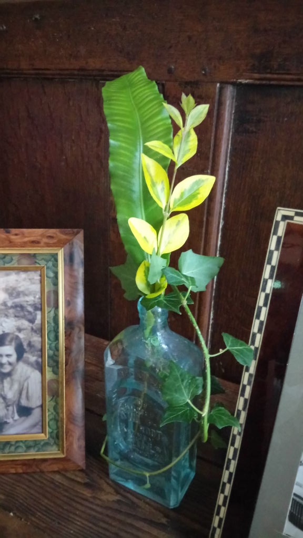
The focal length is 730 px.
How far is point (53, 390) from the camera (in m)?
0.651
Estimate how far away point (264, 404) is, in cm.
56.6
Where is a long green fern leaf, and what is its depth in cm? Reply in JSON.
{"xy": [128, 146], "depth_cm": 56.9}
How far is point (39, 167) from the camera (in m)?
0.743
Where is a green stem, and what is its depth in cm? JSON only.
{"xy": [206, 364], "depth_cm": 56.6}
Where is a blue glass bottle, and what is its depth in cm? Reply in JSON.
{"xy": [148, 407], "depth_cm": 62.7}
